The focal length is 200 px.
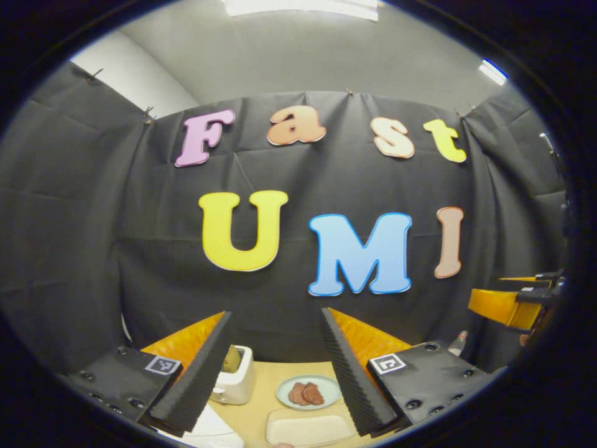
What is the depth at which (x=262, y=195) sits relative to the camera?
28.25 inches

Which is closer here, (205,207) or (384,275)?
(384,275)

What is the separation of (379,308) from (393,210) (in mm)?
391

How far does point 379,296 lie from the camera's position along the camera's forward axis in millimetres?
615

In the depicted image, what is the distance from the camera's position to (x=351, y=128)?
73.0 centimetres

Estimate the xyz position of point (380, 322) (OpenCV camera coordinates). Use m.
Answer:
(0.310, 0.400, 0.600)

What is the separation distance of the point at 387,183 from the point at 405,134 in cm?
30.3

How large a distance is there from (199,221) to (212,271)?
23.0 cm

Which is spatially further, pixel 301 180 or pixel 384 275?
pixel 301 180

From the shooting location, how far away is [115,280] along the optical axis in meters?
0.60

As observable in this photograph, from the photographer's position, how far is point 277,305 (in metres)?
0.66

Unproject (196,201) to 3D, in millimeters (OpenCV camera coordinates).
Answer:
(-410, -104, 727)

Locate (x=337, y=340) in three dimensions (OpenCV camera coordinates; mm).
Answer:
(26, 80, 101)

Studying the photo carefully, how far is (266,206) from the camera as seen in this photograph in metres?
0.71

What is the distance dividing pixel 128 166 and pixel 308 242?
1.04 m

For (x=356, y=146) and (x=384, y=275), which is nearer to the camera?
(x=384, y=275)

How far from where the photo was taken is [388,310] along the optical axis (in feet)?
1.96

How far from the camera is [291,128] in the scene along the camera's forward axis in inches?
30.36

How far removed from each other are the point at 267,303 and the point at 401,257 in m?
0.51

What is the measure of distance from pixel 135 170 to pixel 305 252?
99.0 centimetres

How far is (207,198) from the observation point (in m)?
0.73
